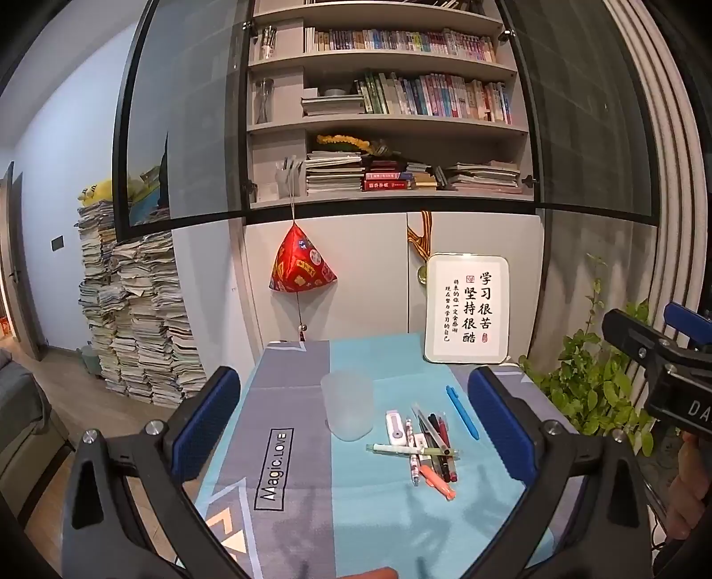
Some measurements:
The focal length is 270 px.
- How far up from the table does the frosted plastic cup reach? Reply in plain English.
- As it sits, the frosted plastic cup is 92 millimeters tall.
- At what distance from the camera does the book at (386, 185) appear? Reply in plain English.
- The book at (386, 185) has a depth from the camera of 805 millimeters.
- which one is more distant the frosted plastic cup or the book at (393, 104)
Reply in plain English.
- Seen from the camera, of the frosted plastic cup and the book at (393, 104) the further one is the book.
